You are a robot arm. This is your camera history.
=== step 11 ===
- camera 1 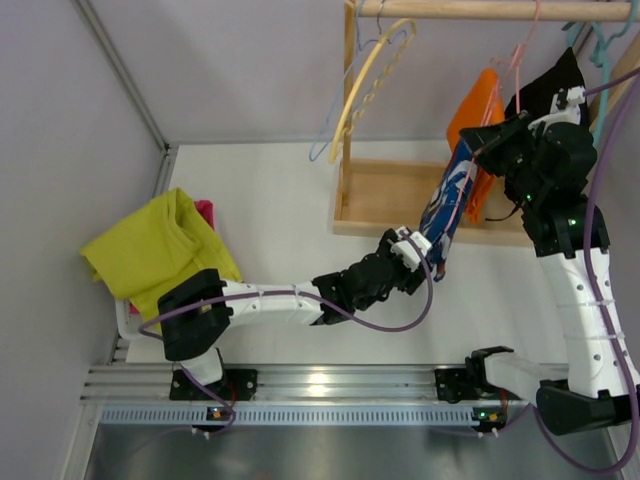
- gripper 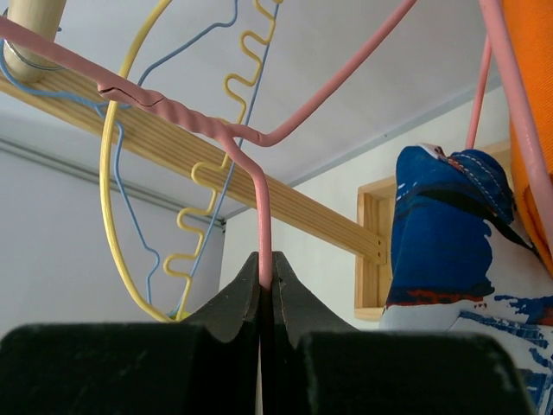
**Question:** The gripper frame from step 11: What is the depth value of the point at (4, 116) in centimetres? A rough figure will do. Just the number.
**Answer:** 71

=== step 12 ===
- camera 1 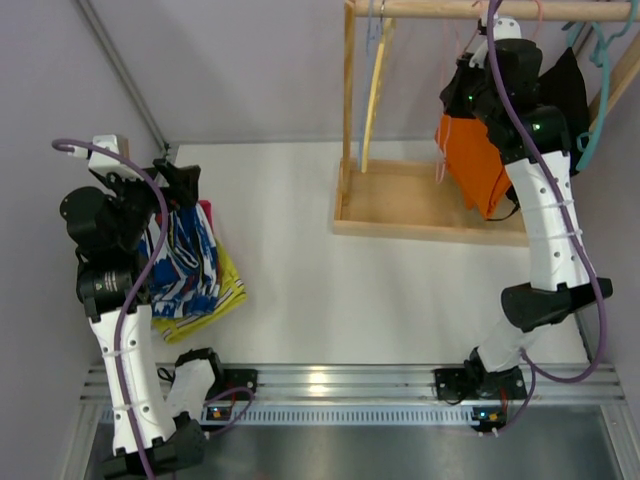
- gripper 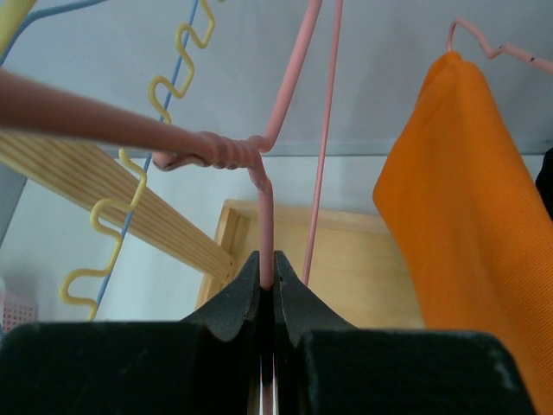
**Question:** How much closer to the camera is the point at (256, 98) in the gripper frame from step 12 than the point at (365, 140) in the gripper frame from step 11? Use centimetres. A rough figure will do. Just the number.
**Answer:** 17

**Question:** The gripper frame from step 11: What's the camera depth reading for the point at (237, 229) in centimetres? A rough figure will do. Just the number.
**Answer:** 101

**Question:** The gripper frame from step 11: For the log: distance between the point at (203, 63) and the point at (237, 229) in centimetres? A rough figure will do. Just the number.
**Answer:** 53

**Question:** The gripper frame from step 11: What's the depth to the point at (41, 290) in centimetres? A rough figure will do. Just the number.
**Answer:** 76

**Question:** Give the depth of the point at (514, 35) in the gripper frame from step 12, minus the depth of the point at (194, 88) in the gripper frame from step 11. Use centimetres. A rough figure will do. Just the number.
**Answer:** -23

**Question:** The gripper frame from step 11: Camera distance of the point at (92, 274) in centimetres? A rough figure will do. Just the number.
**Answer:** 84

